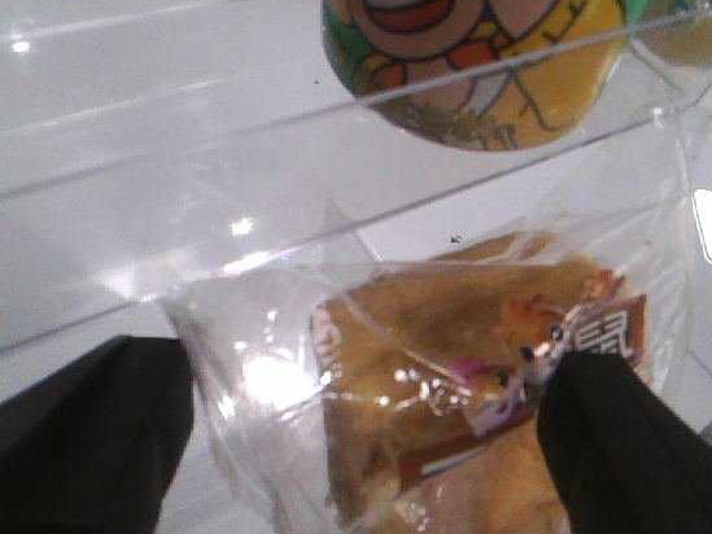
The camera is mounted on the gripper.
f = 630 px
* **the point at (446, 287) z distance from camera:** 138 mm.
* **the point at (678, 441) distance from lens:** 85 mm.
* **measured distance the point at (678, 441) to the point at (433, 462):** 45 mm.
